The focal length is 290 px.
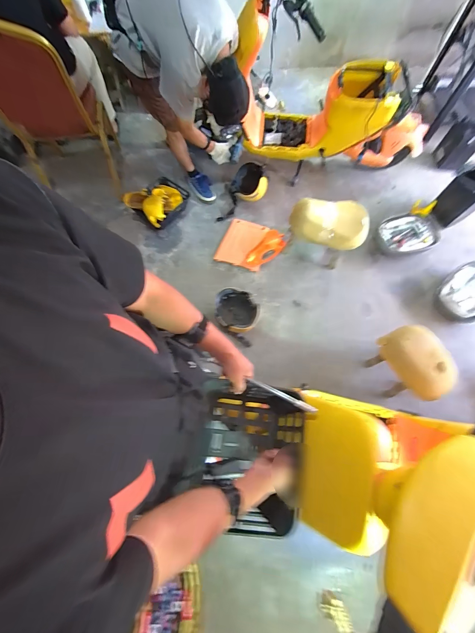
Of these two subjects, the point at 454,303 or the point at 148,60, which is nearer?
the point at 148,60

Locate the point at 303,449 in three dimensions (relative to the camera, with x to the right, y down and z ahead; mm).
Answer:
(168, 338, 727)

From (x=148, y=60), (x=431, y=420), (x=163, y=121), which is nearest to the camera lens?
(x=431, y=420)

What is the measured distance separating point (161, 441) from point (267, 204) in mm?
1805

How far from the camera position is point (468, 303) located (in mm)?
1594

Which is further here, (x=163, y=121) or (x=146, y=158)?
(x=146, y=158)

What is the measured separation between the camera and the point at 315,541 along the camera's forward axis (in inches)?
51.70

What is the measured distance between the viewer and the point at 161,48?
114.7 centimetres

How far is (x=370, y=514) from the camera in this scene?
0.536 meters

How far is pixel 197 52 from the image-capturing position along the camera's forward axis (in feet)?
3.453

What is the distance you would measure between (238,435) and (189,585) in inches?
36.53

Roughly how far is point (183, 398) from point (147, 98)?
5.323 feet

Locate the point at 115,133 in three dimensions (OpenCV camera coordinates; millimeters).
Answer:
(-864, -1297, 2020)

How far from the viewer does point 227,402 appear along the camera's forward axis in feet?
2.581

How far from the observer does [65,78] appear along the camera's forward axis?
4.181 ft

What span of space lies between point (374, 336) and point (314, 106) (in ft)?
6.371

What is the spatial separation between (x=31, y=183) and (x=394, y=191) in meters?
2.357

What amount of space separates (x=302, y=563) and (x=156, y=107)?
89.76 inches

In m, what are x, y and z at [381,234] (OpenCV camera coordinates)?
(0.888, -0.504, 1.757)

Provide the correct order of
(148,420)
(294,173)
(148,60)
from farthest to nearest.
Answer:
(294,173), (148,60), (148,420)

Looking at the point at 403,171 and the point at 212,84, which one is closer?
the point at 212,84

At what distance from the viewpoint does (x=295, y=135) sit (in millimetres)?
1798

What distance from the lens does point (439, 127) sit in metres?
2.009
